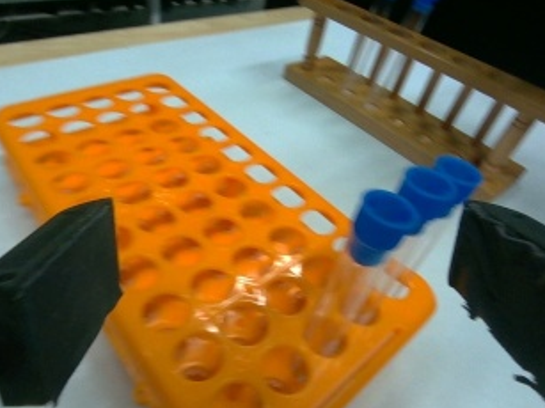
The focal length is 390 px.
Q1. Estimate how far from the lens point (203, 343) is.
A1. Somewhere near 14.4cm.

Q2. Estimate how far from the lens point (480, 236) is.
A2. Somewhere near 8.6cm.

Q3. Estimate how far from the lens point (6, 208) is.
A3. Somewhere near 22.9cm.

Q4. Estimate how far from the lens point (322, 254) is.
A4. Somewhere near 18.4cm.

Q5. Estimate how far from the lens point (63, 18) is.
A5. Somewhere near 188.9cm.

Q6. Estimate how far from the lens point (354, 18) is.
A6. Somewhere near 34.1cm.

